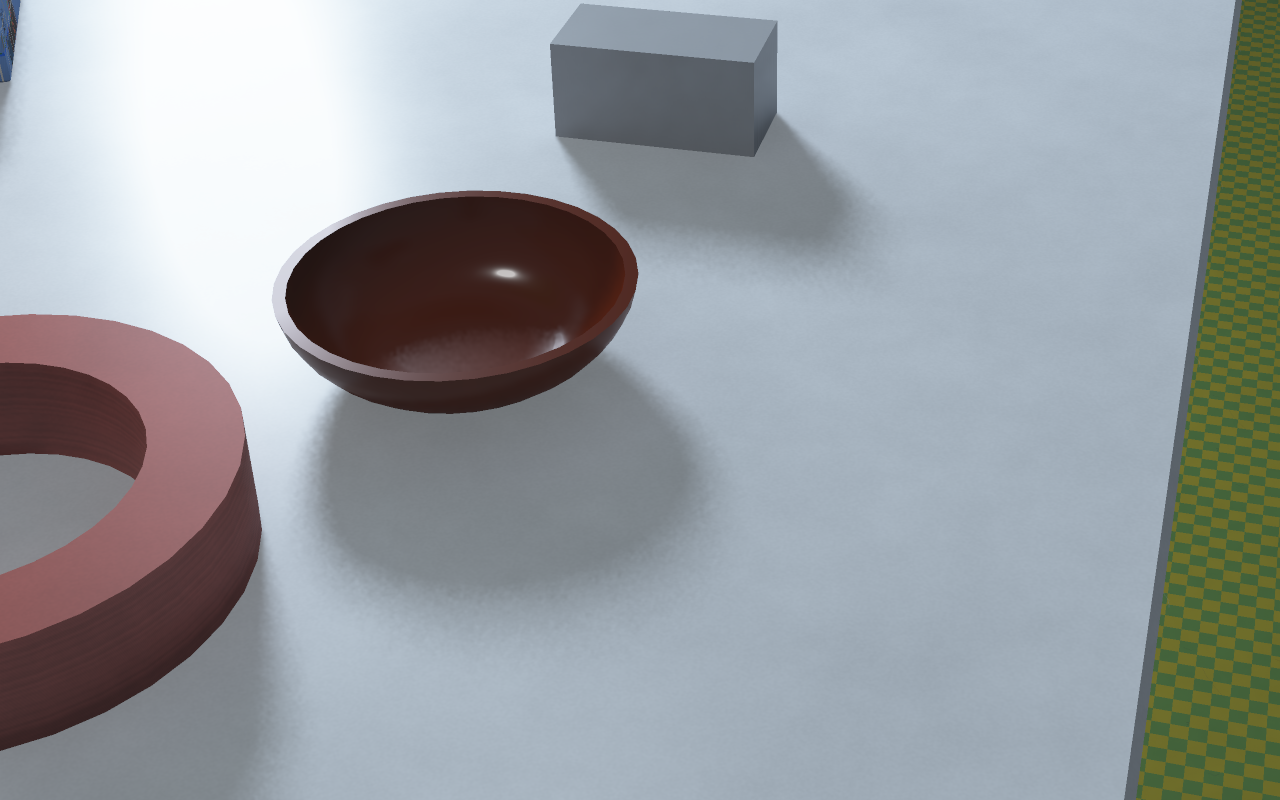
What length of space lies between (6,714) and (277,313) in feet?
0.384

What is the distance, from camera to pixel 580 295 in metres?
0.466

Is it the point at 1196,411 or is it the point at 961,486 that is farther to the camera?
the point at 1196,411

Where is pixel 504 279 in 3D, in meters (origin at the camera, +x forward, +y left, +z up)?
(0.478, 0.033, 0.029)

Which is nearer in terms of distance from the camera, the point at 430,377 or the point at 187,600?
the point at 187,600

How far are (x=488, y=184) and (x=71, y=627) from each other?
21.2 cm

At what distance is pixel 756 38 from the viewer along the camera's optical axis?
1.755ft

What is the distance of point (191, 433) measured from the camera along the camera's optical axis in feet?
1.306

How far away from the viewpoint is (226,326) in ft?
1.562

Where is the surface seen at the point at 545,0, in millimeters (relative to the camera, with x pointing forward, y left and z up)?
(630, 30, 127)

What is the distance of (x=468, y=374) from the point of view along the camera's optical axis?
16.37 inches

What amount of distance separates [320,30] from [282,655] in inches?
11.47

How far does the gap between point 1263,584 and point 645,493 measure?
1.455 meters

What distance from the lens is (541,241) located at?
0.477 metres

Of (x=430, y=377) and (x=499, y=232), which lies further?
(x=499, y=232)

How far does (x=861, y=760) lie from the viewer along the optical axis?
0.350m

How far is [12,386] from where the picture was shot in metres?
0.425

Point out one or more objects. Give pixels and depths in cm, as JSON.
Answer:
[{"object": "block", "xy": [665, 79], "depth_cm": 53.3}]
